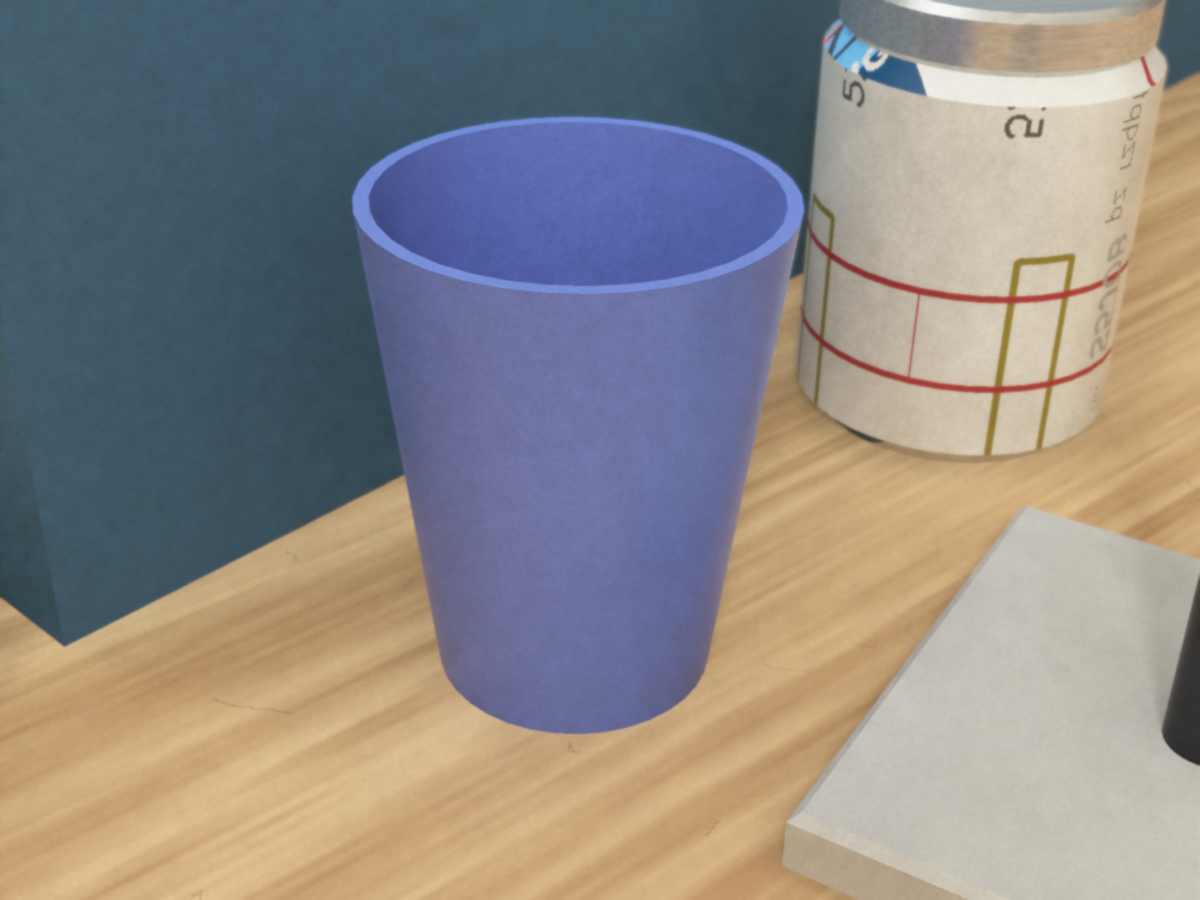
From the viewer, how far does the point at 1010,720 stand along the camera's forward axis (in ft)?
1.080

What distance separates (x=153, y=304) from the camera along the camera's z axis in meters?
0.352

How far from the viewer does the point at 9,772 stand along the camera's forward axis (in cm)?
33.4

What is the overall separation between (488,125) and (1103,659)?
168 mm

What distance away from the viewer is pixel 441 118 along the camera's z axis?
15.53 inches

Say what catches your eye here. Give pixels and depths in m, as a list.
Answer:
- cup [576, 396]: 0.293 m

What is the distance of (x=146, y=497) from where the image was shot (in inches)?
14.57

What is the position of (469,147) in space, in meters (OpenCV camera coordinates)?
(-0.027, -0.062, 0.345)

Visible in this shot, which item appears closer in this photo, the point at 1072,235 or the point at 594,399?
the point at 594,399

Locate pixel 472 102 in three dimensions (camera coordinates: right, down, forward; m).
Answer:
(-0.030, -0.083, 0.400)

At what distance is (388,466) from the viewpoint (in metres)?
0.425

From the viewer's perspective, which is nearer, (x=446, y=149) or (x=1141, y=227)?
(x=446, y=149)

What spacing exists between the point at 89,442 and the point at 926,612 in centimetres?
18.8

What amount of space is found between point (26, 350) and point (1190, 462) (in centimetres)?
29.1

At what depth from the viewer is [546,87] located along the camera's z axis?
1.369 feet

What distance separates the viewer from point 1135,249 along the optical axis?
558 mm

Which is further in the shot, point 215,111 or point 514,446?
point 215,111

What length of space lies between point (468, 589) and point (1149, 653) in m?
0.141
